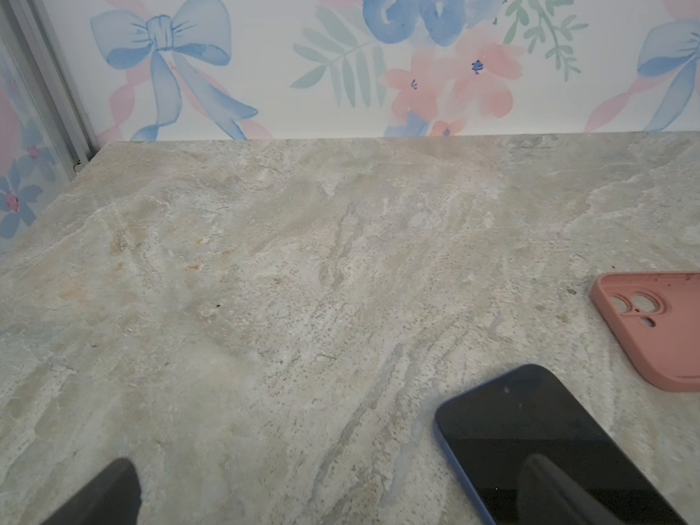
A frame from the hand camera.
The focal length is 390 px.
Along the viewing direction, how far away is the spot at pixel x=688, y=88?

0.453 m.

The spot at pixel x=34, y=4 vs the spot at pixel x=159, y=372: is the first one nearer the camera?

No.

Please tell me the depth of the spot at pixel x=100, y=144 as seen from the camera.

0.453 m.

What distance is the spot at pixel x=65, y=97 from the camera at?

0.401 m.

